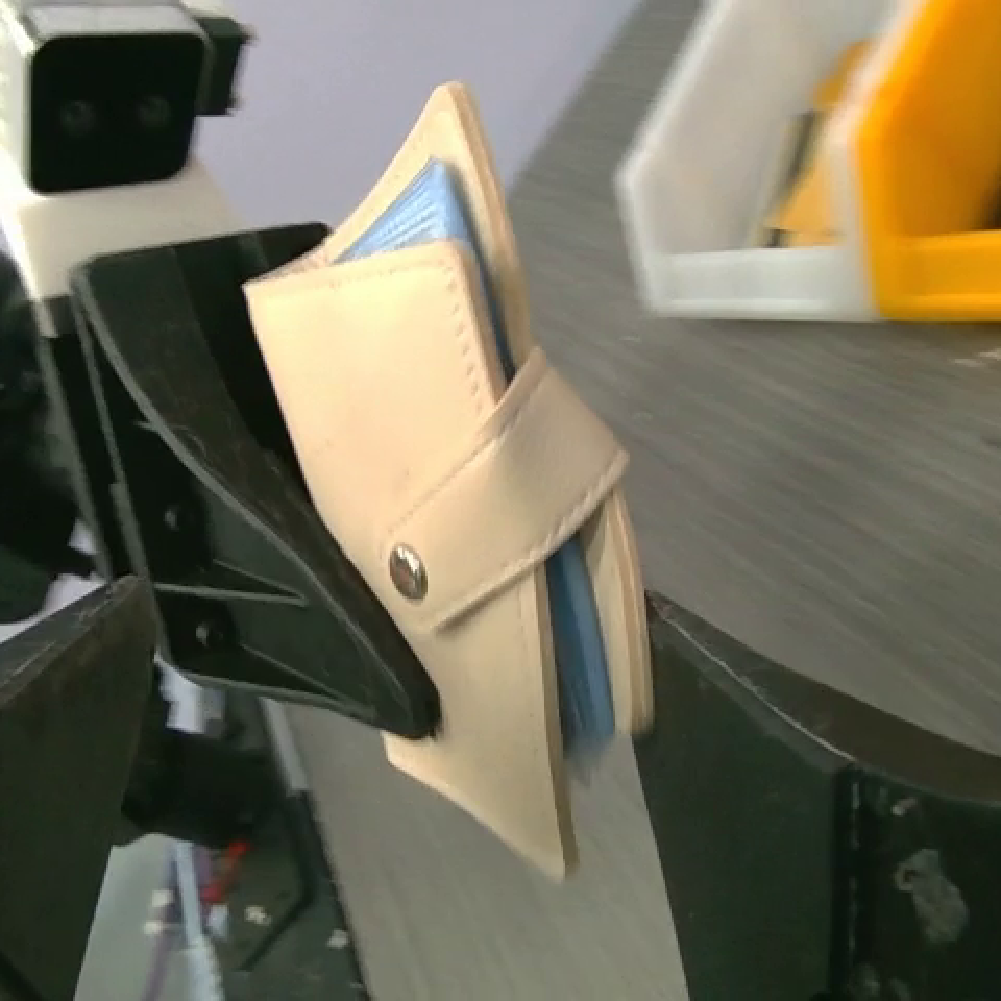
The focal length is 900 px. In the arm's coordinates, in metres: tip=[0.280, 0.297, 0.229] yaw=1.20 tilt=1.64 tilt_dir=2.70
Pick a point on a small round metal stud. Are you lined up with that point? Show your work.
Small round metal stud: pixel (411, 566)
Going straight down, the gripper lands at: (440, 637)
Error right in the picture ~ 0.002 m
Error up in the picture ~ 0.009 m
Picture right, in the arm's axes = (cos(yaw), sin(yaw)) = (cos(1.20), sin(1.20)) = (0.362, 0.932)
Picture up, in the arm's axes = (-sin(yaw), cos(yaw)) = (-0.932, 0.362)
Move = error right * picture right + error up * picture up = 0.002 * (0.362, 0.932) + 0.009 * (-0.932, 0.362) = (-0.008, 0.005) m
Goal = tip + move = (0.280, 0.297) + (-0.008, 0.005) = (0.272, 0.302) m
Length of the move = sqrt((-0.008)**2 + 0.005**2) = 0.009 m
Lined up (within 0.02 m)? 0.009 < 0.02, so yes
